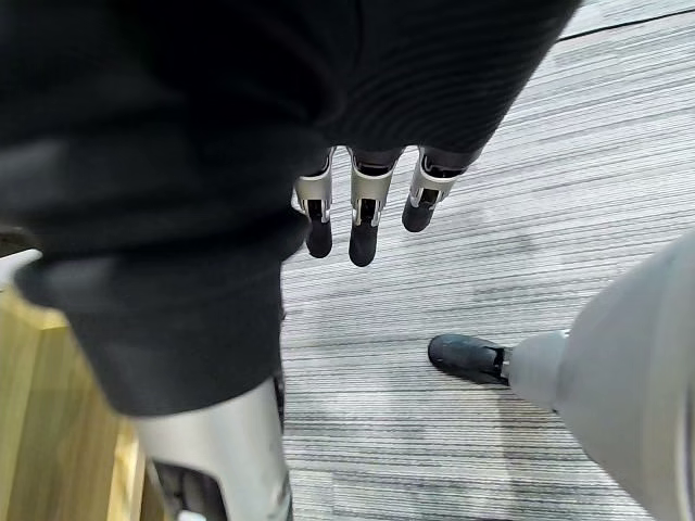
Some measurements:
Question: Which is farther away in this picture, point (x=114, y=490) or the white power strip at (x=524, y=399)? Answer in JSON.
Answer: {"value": null}

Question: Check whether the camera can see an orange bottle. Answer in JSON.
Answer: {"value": false}

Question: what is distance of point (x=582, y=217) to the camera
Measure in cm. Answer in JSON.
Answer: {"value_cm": 53.2}

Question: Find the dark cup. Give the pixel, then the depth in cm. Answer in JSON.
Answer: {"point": null, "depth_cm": null}

